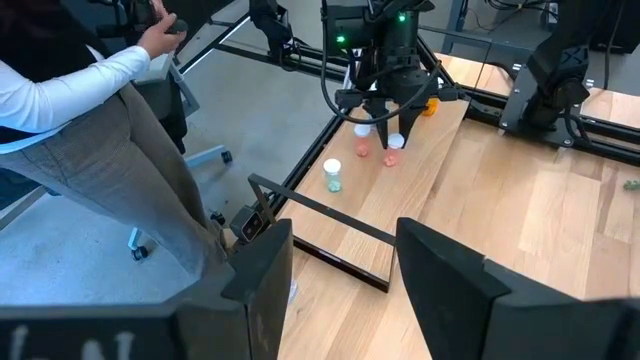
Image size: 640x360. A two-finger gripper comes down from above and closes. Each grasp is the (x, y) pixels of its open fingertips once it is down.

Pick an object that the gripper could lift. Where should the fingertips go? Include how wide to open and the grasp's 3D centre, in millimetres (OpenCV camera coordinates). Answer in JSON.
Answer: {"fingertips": [[319, 178], [347, 175]], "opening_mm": 46, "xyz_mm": [21, -1, 524]}

